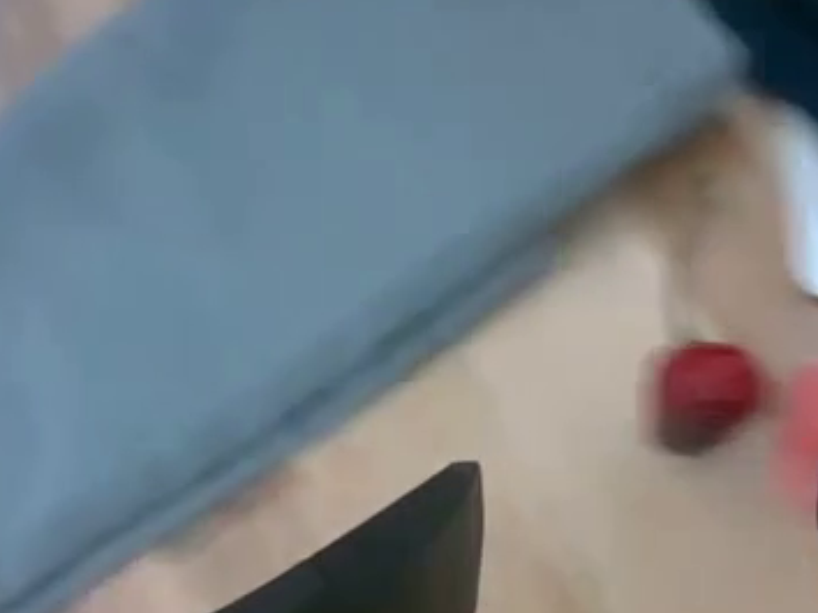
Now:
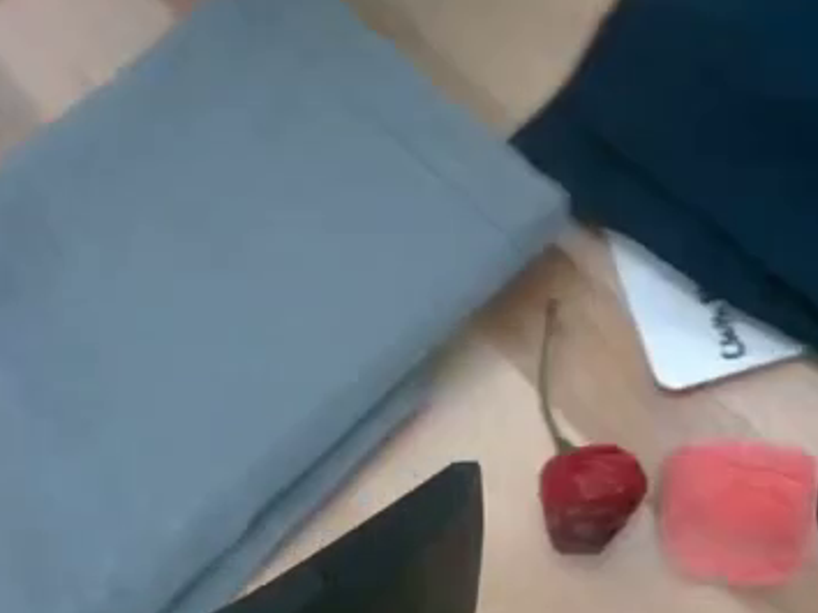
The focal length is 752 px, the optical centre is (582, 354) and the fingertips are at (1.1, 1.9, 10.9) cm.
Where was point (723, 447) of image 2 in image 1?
out of view
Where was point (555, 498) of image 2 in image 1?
[663, 392]
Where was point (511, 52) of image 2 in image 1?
out of view
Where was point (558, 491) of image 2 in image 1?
[667, 385]
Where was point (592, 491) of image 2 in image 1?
[706, 392]
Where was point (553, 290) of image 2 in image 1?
[707, 161]
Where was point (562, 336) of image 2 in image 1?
[710, 213]
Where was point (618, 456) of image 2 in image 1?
[739, 361]
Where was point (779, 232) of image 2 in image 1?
out of view
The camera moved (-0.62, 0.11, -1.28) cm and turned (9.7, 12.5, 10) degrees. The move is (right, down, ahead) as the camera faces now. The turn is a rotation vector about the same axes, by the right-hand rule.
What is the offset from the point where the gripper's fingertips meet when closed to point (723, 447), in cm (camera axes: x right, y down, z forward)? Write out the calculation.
Match in image 1: out of view, so can't triangulate
Estimated depth ≈ 13.7 cm
Right of the camera = (x − centre x) × depth ÷ focal length = (723 − 582) × 13.7 ÷ 752 = 2.6 cm
Down from the camera = (y − centre y) × depth ÷ focal length = (447 − 354) × 13.7 ÷ 752 = 1.7 cm
Offset = (right, down, depth) − fingertips = (2.6, 1.7, 13.7) − (1.1, 1.9, 10.9) = (1.5, -0.2, 2.8) cm
Is that point where the fingertips would close? no
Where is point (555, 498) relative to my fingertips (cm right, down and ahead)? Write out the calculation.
Match in image 1: (663, 392)
Lens distortion: small
Corrected for the turn = (663, 392) rotated by (-9.7, -12.5, -10) degrees = (516, 521)
Parallax in x = 516 − 555 = -39 px
Pixels from centre = 516 − 582 = -66 px
Depth = (focal length × move right − pixels from centre × move ahead) ÷ parallax = (752 × (-0.62) − (-66) × (-1.28)) ÷ (-39) = (-466.24 − 84.48) ÷ (-39) = -550.72 ÷ (-39) = 14.1 cm
Right of the camera = (x − centre x) × depth ÷ focal length = (555 − 582) × 14.1 ÷ 752 = -0.5 cm
Down from the camera = (y − centre y) × depth ÷ focal length = (498 − 354) × 14.1 ÷ 752 = 2.7 cm
Offset = (right, down, depth) − fingertips = (-0.5, 2.7, 14.1) − (1.1, 1.9, 10.9) = (-1.6, 0.8, 3.2) cm
Is that point where the fingertips would close? no
